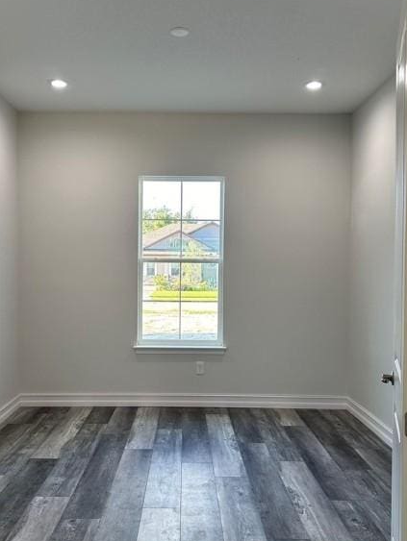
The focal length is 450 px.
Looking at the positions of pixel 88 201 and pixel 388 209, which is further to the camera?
pixel 88 201

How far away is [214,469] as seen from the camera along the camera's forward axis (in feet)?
10.0

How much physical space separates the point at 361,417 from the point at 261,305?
1.36 meters

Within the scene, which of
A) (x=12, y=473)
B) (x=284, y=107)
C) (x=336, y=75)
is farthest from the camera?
(x=284, y=107)

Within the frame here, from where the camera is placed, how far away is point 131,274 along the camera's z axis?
4.43 meters

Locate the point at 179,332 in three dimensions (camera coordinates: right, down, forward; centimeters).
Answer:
(-24, 63, 451)

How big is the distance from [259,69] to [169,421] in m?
3.01

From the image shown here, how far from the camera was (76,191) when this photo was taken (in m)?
4.40

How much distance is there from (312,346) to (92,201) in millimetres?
2603

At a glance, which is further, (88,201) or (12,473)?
(88,201)

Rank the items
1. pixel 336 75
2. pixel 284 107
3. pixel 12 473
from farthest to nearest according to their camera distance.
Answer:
pixel 284 107 → pixel 336 75 → pixel 12 473

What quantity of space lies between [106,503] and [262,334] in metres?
2.34

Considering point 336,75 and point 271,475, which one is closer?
point 271,475

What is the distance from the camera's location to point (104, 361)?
4.42 meters

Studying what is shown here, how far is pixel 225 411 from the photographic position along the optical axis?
4324 millimetres

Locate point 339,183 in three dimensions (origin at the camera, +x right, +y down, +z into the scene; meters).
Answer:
(1.33, -0.86, 4.51)

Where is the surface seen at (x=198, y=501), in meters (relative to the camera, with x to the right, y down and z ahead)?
(-0.03, 1.35, 2.62)

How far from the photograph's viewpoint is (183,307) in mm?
4517

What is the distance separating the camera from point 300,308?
449cm

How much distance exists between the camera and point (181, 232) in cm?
452

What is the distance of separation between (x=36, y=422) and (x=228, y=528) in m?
2.27

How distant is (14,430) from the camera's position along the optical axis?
3.71 meters

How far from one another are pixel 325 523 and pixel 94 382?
2663 mm
